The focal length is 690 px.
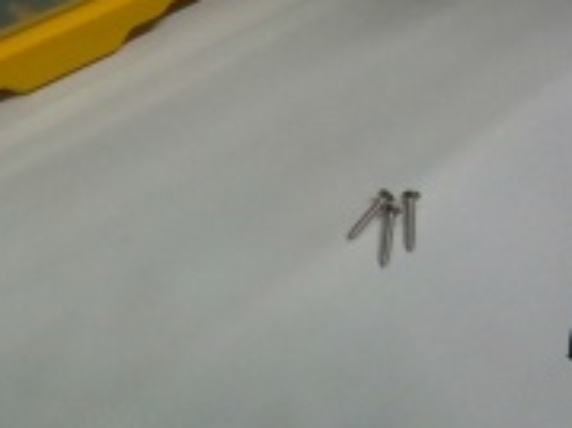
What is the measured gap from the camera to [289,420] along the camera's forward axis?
20.3 cm

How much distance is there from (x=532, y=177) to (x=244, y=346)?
5.33 inches

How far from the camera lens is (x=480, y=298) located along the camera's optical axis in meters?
0.241

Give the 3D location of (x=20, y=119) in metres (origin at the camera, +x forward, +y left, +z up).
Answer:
(0.266, 0.107, 0.038)

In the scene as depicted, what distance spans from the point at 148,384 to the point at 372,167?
123 mm

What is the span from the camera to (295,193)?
0.854 ft

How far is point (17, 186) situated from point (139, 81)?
0.245ft

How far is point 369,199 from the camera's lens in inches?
10.37

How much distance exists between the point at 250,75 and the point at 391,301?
12.2 centimetres

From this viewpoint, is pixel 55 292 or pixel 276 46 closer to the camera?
pixel 55 292

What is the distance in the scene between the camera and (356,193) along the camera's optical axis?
0.264m

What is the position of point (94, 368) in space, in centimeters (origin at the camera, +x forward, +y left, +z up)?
(20.4, 5.8, -4.7)

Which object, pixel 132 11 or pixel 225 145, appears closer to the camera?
pixel 225 145

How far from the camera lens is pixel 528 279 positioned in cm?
24.9

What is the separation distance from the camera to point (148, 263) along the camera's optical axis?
9.12 inches

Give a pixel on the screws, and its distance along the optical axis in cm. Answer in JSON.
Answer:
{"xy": [388, 221], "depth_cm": 25.7}

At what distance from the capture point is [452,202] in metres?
0.267
